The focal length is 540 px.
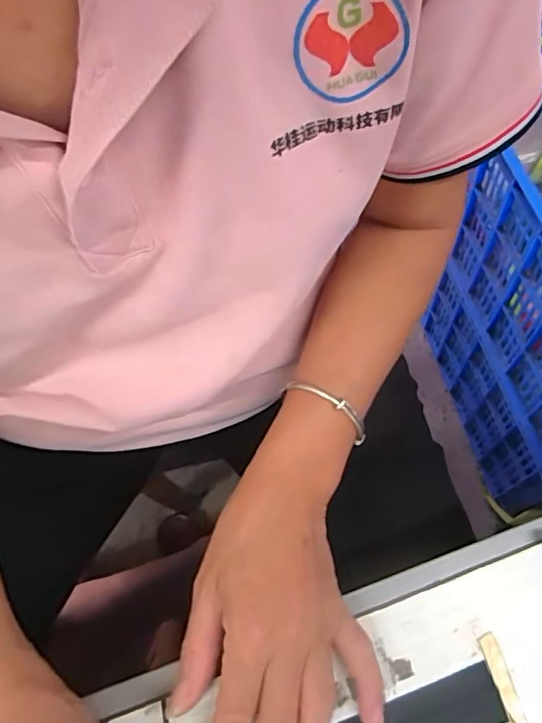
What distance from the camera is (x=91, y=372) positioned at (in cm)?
32.9

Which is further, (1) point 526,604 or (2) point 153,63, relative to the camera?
(1) point 526,604

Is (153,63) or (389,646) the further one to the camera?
(389,646)

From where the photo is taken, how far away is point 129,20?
0.164 meters

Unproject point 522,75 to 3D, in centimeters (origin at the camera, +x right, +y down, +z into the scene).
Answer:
(13.7, -15.6, 26.7)

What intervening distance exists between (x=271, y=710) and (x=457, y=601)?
12.2 cm

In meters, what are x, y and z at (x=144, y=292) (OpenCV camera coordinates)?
(-0.058, -0.035, 0.278)

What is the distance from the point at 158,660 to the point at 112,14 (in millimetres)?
817

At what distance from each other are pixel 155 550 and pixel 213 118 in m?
0.986

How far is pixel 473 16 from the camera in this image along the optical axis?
0.224 m

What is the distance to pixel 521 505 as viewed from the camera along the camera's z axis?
954 mm

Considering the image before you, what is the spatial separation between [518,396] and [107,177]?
0.761 metres

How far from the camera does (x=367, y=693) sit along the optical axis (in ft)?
0.989

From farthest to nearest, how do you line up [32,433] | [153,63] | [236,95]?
1. [32,433]
2. [236,95]
3. [153,63]

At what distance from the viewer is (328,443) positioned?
13.37 inches

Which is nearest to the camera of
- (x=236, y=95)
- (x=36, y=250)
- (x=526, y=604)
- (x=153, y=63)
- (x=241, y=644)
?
(x=153, y=63)

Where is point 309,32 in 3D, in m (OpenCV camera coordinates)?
(0.015, -0.122, 0.193)

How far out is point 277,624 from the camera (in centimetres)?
28.4

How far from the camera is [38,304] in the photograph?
26.2cm

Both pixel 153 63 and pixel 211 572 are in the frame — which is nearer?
pixel 153 63

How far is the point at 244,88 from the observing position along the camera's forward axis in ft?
0.648

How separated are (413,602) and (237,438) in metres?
0.266

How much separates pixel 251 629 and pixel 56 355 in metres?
0.174
